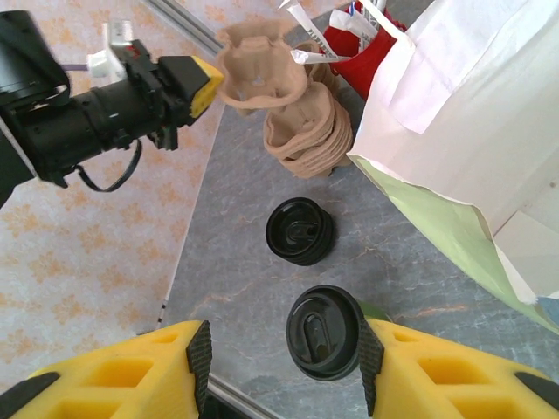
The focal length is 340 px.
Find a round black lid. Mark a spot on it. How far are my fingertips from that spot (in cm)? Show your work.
Where the fingertips would meet: at (284, 335), depth: about 9.3 cm
Round black lid: at (325, 332), depth: about 31.8 cm
Forward = object depth - fingertip depth = 31.8 - 9.3 = 22.5 cm
Right of the fingertips: about 3.9 cm
Down from the fingertips: about 8.2 cm
Straight-line distance = sqrt(forward^2 + right^2 + down^2) = sqrt(22.5^2 + 3.9^2 + 8.2^2) = 24.3 cm
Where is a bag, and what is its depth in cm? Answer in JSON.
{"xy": [472, 113], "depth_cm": 21.9}
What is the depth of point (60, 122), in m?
0.293
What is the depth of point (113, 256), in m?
0.724
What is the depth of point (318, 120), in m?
0.463
